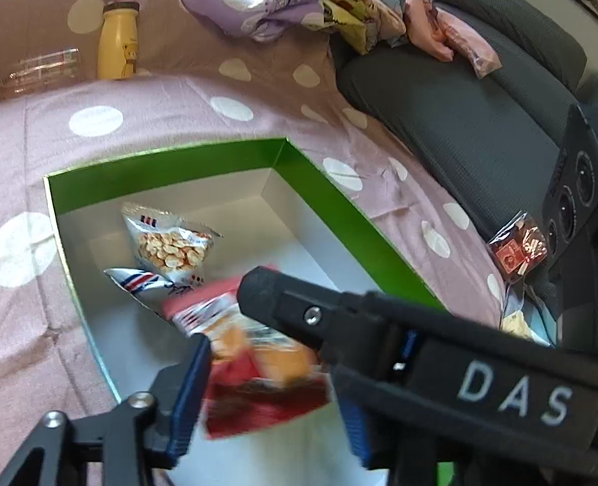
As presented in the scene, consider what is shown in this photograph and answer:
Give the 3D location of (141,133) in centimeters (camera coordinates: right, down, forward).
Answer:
(-17.6, -12.9, 30.4)

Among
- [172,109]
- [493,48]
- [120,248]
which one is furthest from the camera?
[493,48]

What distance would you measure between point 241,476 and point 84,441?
0.13 metres

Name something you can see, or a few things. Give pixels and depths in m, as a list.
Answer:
- blurred red snack packet (263, 388): 0.124 m

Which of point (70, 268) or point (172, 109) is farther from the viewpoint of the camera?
point (172, 109)

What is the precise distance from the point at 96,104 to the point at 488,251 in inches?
28.87

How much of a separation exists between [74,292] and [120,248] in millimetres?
110

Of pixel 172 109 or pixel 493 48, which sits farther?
pixel 493 48

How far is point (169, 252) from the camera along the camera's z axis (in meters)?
0.17

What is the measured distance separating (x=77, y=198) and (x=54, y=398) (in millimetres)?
129

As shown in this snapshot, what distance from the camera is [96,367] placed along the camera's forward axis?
0.15 metres

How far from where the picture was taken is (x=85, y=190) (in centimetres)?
16.5

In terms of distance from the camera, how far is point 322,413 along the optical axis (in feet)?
0.63

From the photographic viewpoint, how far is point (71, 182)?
15.2 centimetres

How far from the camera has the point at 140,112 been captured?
1.081 feet

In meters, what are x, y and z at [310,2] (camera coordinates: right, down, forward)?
(0.035, -0.479, 0.478)

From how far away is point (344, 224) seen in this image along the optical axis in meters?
0.25

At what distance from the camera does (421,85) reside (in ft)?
2.14
